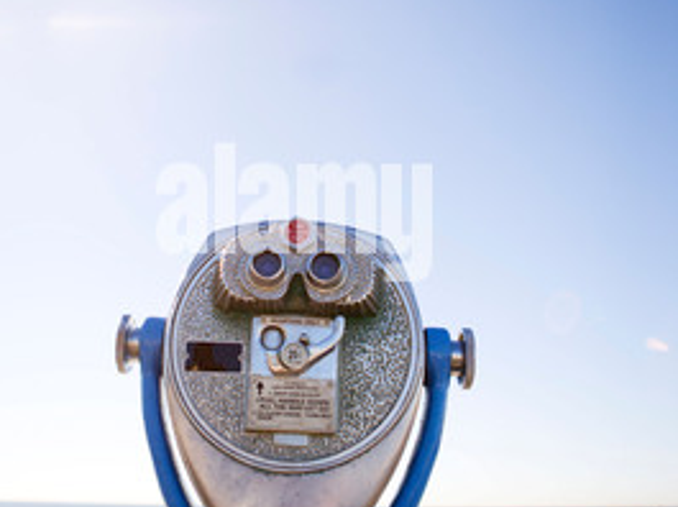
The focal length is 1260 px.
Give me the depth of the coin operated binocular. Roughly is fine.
5 feet
